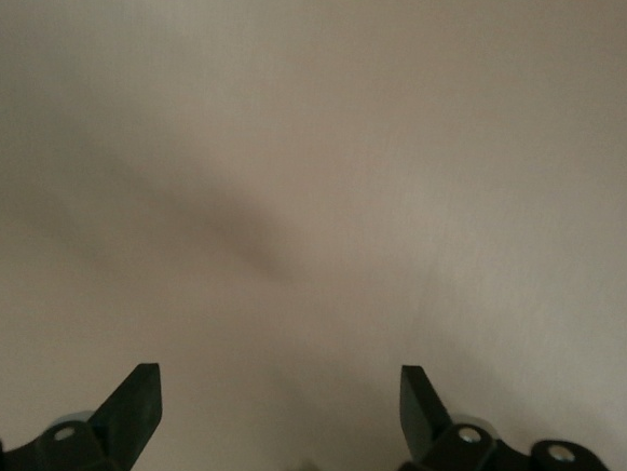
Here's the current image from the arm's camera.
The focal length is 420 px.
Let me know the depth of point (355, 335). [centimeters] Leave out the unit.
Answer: 25.7
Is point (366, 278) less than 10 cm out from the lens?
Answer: no
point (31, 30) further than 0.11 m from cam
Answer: yes
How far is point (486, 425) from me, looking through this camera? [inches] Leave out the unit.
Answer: 10.8
